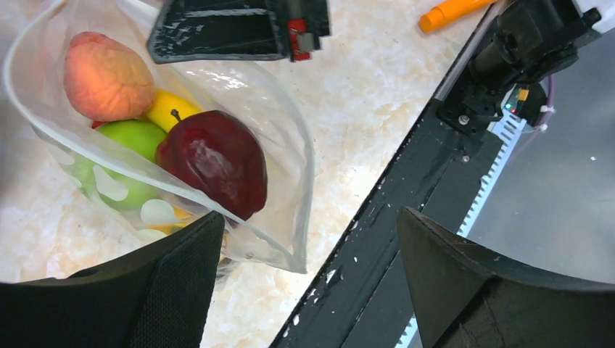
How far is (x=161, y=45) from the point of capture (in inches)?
6.65

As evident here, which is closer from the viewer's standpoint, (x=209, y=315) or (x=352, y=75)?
(x=209, y=315)

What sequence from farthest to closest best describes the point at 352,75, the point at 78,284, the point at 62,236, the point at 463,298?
the point at 352,75 → the point at 62,236 → the point at 463,298 → the point at 78,284

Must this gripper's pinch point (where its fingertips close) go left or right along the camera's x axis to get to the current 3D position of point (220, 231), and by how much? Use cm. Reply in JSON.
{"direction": "left", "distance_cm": 3.9}

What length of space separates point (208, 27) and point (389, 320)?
346 millimetres

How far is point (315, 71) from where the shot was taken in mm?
411

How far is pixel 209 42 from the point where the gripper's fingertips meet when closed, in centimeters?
10.7

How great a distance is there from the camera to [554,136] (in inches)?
17.47

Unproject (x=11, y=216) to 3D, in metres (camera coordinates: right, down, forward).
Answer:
(-0.317, 0.045, 0.326)

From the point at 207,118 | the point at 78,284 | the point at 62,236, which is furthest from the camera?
the point at 62,236

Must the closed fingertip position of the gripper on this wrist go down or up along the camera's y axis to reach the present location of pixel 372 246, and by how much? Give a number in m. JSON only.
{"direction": "down", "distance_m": 0.068}

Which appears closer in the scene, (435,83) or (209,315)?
(209,315)

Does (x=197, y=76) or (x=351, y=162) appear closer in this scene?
(x=197, y=76)

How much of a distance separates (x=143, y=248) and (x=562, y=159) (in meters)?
0.53

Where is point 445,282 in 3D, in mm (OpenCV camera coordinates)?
(40, 32, 93)

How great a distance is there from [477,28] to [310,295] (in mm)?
451

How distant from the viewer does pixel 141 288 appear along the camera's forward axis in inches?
2.87

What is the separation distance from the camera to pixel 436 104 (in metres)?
0.43

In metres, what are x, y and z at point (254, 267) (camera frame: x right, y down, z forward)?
(-0.065, 0.106, 0.354)

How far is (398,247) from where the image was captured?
0.38 m

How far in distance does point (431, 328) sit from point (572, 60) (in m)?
0.36

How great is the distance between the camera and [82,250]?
0.33 metres

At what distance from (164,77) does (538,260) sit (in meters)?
0.49

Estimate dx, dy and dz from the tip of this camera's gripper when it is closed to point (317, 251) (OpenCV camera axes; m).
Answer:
(0.005, 0.072, 0.219)

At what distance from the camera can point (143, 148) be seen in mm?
244

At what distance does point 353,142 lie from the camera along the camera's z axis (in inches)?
15.77

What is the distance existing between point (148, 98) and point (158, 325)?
0.22 metres
